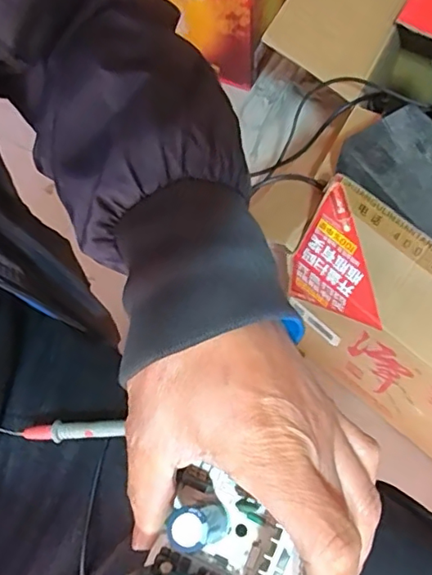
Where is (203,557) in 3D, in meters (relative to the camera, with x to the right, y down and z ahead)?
(-0.006, 0.123, 0.240)

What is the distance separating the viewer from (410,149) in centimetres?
58.7

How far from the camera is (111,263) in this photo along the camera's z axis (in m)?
0.283

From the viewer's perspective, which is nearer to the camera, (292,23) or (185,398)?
(185,398)

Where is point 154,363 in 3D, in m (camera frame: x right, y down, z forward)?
(-0.025, 0.032, 0.224)

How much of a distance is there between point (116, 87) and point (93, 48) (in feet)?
0.065

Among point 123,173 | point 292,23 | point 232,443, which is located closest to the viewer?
point 232,443

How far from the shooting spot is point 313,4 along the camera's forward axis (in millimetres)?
742

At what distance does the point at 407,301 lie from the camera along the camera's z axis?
562mm

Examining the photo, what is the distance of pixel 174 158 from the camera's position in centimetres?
24.2

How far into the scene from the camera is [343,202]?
1.909 feet

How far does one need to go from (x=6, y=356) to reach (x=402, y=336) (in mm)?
401

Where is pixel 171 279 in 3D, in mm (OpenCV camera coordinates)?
(-18, -3, 230)

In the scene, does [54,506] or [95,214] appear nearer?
[95,214]

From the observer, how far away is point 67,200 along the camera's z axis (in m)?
0.266

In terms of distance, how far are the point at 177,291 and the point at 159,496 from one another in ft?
0.288

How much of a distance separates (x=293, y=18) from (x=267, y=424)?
2.174 ft

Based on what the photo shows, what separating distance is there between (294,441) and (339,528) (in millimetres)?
35

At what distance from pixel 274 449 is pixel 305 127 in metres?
1.006

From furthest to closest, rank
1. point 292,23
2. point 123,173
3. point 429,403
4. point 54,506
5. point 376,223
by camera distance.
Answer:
point 292,23, point 429,403, point 376,223, point 54,506, point 123,173

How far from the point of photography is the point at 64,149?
263mm

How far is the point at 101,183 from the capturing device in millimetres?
242

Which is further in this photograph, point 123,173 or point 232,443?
point 123,173
